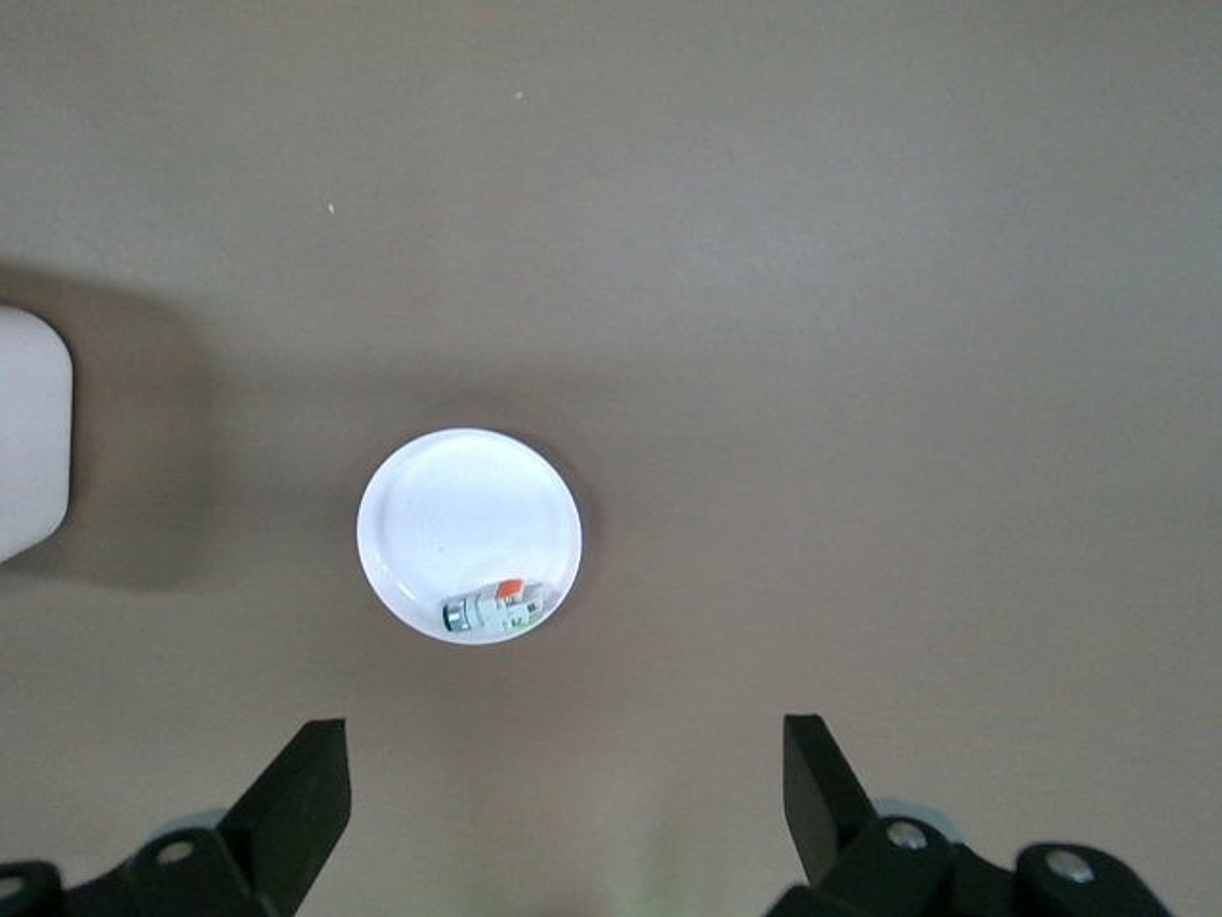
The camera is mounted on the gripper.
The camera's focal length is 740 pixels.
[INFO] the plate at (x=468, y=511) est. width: 18.4 centimetres
